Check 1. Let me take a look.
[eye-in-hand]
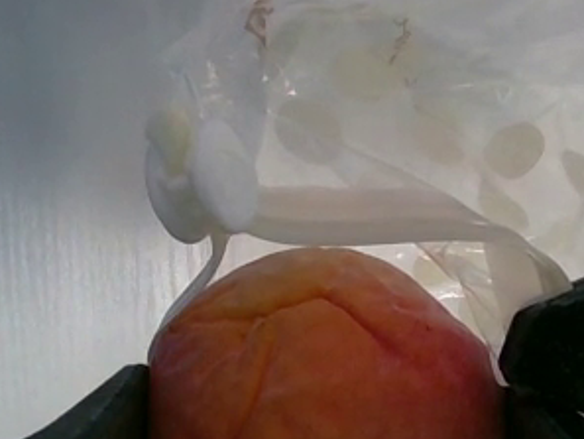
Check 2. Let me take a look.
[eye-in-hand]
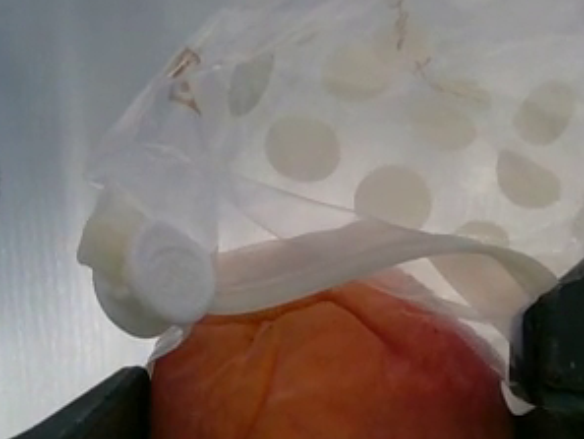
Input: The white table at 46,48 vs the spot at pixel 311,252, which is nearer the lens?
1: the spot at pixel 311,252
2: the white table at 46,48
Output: 1
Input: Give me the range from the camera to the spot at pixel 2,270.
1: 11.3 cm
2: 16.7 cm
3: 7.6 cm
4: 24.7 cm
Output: 4
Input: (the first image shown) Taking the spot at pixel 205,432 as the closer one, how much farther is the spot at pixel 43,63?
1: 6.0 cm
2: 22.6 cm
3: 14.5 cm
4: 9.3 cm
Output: 4
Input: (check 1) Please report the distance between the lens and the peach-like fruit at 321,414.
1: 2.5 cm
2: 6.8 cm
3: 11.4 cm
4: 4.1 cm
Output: 3
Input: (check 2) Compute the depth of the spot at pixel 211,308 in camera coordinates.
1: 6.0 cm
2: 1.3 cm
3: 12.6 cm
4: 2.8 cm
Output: 3
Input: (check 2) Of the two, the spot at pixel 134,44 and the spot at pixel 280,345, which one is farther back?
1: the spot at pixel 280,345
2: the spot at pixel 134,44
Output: 2
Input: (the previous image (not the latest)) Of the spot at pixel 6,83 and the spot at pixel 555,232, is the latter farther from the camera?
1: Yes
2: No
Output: 1
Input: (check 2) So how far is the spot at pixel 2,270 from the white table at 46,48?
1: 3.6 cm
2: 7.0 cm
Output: 2
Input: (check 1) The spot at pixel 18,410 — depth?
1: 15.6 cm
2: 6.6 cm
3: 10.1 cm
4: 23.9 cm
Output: 4
